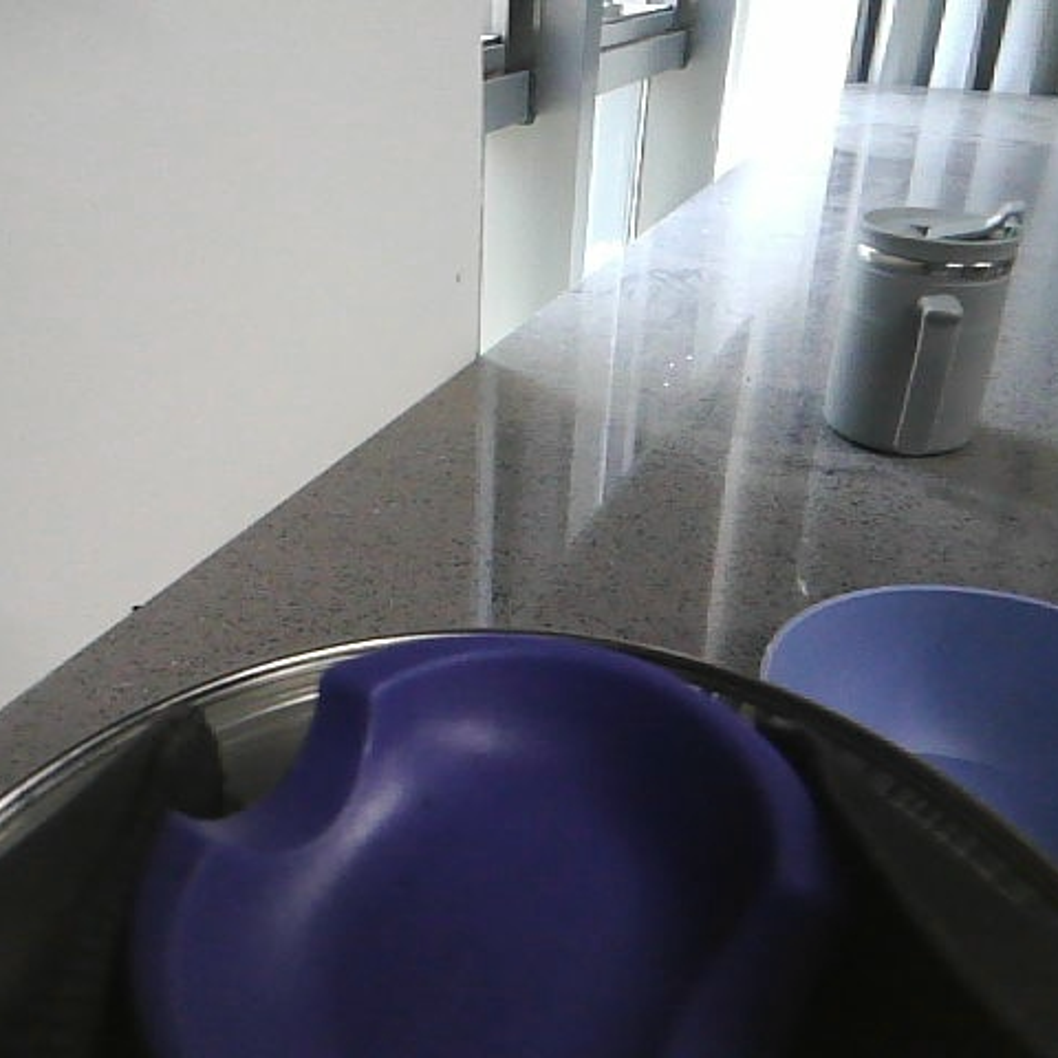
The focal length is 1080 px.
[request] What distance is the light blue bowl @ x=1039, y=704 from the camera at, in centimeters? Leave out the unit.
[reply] 37.5
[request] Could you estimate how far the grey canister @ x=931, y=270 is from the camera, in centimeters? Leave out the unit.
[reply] 57.9
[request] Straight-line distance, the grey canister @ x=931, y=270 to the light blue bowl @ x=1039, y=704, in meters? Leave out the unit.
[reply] 0.282
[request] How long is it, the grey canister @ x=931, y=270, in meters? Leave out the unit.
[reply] 0.143
